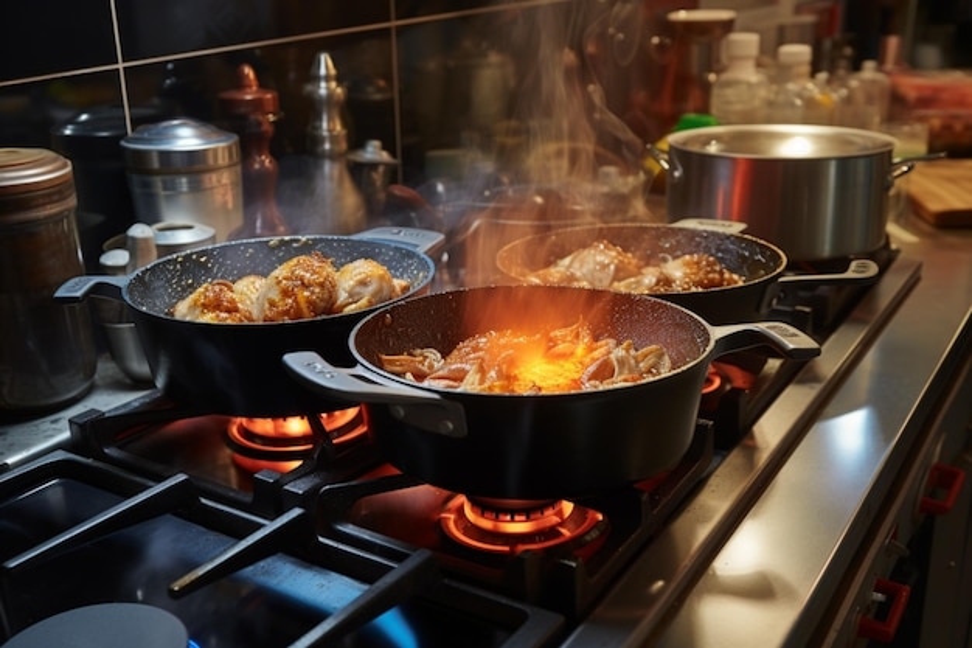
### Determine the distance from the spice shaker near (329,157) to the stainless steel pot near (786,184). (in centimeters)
49.1 cm.

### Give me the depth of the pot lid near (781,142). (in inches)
74.7 in.

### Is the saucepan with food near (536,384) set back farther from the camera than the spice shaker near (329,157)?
No.

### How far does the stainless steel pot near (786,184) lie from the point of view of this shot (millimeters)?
1695 mm.

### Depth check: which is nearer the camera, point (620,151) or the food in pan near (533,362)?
The food in pan near (533,362).

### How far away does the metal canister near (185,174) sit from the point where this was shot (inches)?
60.1 in.

